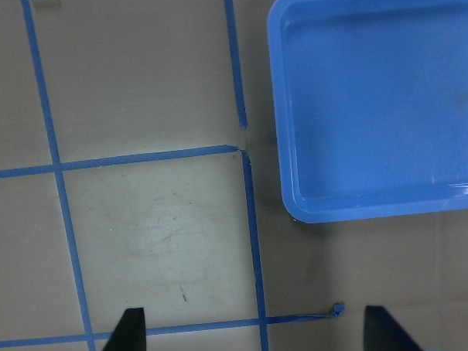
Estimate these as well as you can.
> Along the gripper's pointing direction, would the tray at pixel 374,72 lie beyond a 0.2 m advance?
Yes
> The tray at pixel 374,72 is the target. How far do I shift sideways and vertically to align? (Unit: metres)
Right 0.162 m, then up 0.159 m
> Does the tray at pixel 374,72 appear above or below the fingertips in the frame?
Above
